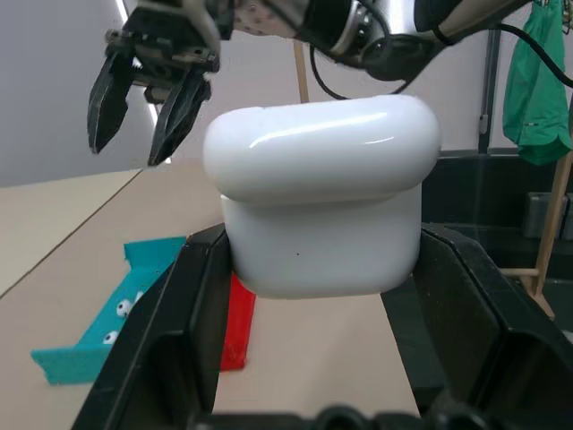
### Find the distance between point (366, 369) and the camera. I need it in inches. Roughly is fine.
9 in

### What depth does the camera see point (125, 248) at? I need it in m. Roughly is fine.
0.37 m

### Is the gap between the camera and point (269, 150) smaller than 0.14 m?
Yes

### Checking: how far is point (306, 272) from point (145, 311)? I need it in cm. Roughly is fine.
4 cm

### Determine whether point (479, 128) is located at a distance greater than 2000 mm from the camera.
No

